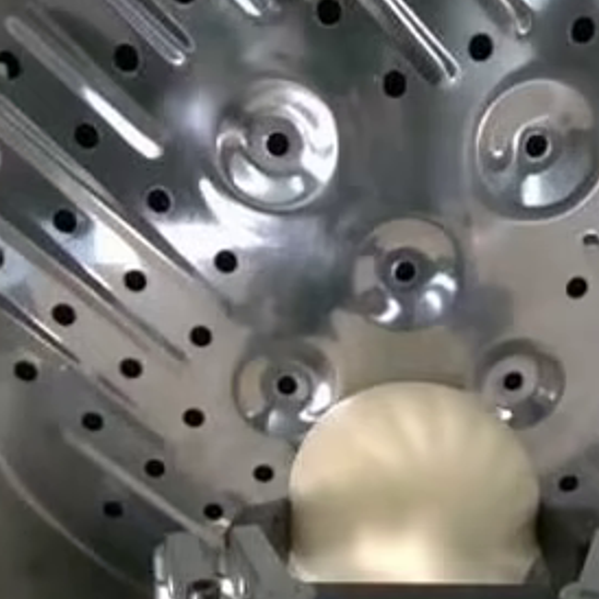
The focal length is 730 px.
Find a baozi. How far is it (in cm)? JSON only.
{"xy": [412, 486], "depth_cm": 23.5}
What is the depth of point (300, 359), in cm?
22.4
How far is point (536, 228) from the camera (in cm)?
21.3
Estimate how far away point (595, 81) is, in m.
0.199
